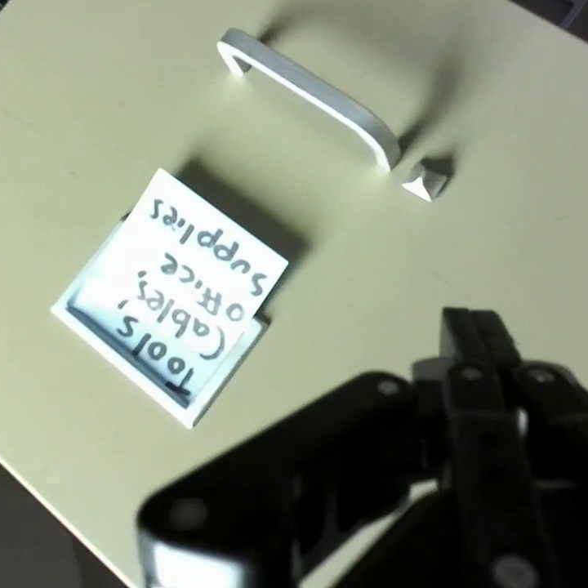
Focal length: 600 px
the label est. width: 3.0 inches
